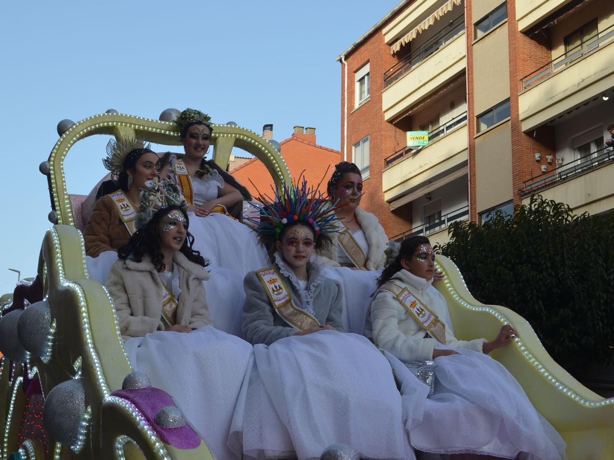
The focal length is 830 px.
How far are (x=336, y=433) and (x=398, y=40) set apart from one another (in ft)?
85.5

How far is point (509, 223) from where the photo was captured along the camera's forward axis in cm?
1353

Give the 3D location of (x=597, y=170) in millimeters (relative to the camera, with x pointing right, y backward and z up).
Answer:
(6788, -19491, 1379)

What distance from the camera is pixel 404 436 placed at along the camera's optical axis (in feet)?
13.7

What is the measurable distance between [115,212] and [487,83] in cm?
1929

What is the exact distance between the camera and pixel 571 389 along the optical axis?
4.97 meters

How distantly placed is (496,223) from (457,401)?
972 centimetres

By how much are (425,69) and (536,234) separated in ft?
48.6

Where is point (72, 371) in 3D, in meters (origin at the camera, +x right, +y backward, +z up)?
(-1.20, -4.24, -0.73)

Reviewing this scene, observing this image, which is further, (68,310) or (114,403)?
(68,310)

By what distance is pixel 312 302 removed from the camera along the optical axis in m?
5.45

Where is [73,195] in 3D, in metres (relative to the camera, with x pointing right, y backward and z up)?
(-2.10, -7.44, 0.31)

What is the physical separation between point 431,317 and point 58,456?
2.49 m

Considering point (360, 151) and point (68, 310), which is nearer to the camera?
point (68, 310)

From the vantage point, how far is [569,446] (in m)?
4.87

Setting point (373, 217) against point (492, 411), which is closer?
point (492, 411)

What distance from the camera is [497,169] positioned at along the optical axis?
2294cm

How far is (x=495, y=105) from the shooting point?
77.1ft

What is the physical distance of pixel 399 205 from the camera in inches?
1108

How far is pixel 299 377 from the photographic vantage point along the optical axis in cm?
421

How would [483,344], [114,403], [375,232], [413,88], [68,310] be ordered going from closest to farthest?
[114,403] → [68,310] → [483,344] → [375,232] → [413,88]

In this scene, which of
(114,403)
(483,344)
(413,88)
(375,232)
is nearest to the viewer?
(114,403)

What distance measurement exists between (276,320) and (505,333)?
1488mm
